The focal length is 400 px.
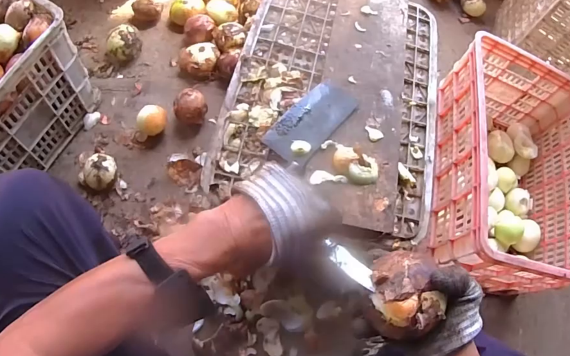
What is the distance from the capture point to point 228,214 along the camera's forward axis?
36.8cm

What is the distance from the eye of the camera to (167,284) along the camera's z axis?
320 mm

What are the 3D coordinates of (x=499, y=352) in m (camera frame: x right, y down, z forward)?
(0.286, 0.237, 0.442)

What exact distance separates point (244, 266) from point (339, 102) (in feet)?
1.153

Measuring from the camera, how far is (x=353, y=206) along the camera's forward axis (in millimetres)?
541

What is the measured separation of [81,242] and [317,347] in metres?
0.533

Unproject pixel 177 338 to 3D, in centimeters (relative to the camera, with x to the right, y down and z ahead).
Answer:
(-21.2, 30.6, 70.2)

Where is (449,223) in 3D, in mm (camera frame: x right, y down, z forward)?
(309, 86, 701)

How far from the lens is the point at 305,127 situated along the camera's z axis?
56.8cm

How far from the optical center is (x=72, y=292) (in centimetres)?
28.2

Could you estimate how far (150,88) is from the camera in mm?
858

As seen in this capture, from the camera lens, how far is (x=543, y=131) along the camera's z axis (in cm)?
87.3

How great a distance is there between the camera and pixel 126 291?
299mm

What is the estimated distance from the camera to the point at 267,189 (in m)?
0.367
